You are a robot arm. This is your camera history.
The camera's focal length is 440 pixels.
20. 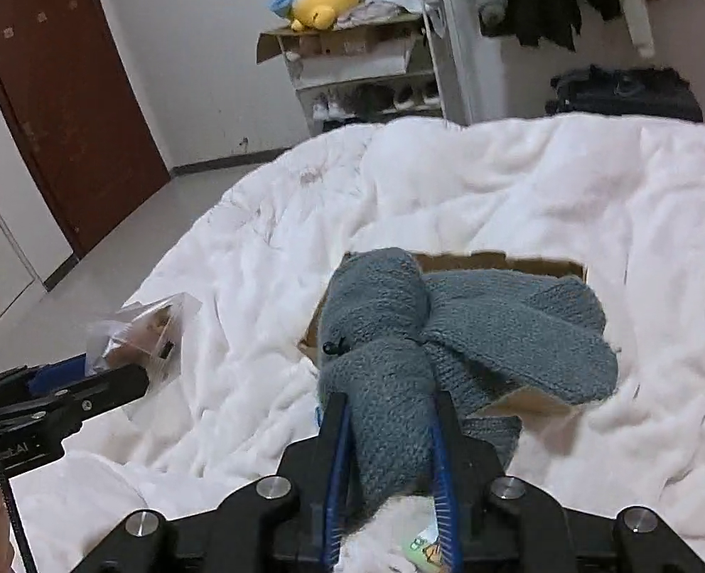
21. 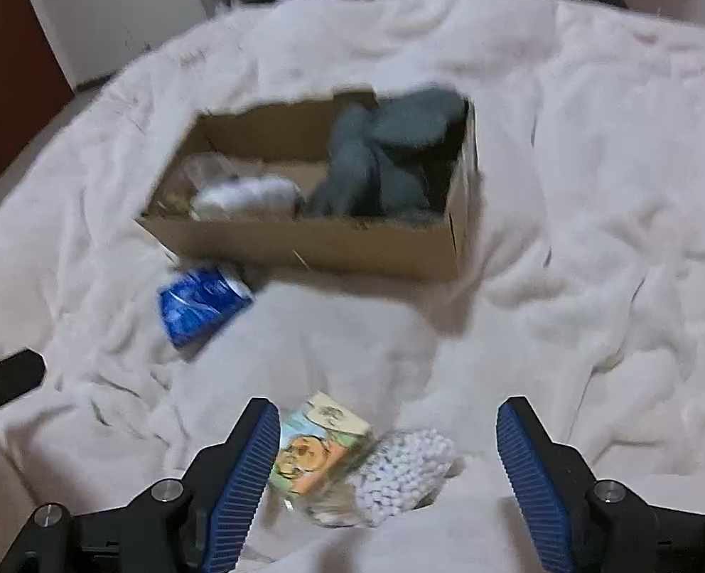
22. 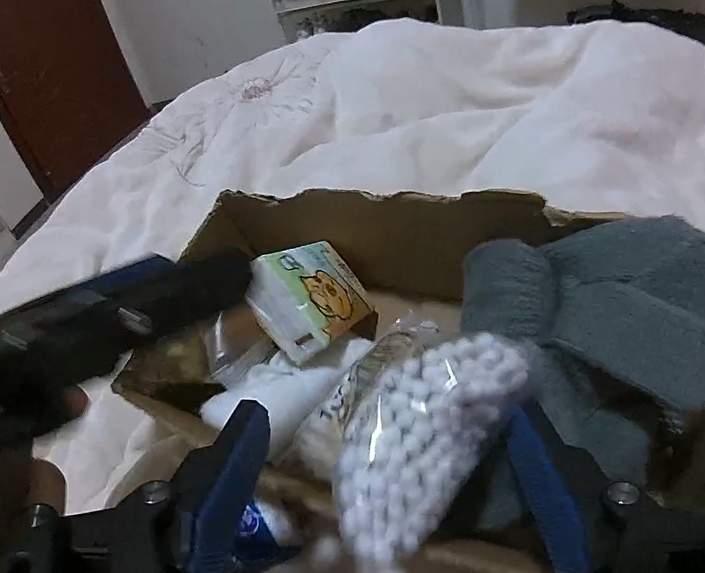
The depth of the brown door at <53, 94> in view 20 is 2.309 m.
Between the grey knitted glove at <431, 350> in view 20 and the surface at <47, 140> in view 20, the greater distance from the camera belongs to the surface at <47, 140> in view 20.
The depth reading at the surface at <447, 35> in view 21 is 0.489 m.
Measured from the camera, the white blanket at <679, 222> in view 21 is 0.308 m away.
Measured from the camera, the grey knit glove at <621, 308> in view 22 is 0.113 m away.
